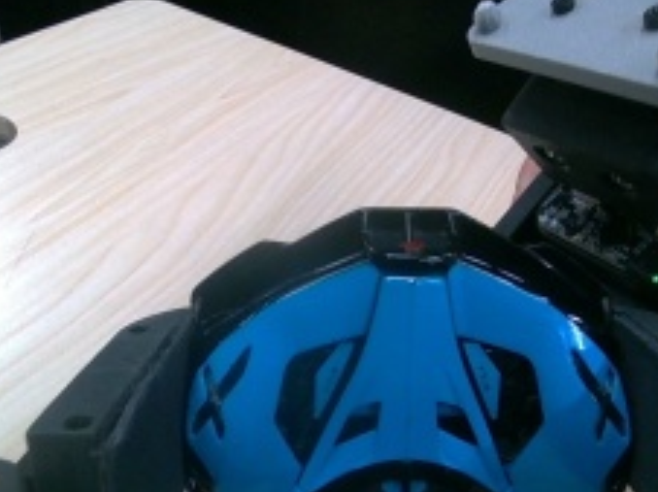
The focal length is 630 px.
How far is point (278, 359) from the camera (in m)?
0.08
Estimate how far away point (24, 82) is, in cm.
43.7
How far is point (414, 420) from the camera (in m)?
0.08
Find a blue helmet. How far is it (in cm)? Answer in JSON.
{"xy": [406, 409], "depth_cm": 8.0}
